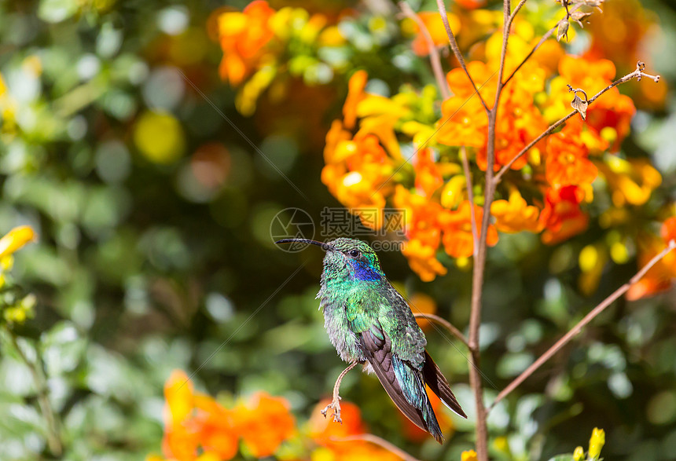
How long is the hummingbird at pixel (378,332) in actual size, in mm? approx. 102 mm
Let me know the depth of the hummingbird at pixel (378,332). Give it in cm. approx. 40 cm
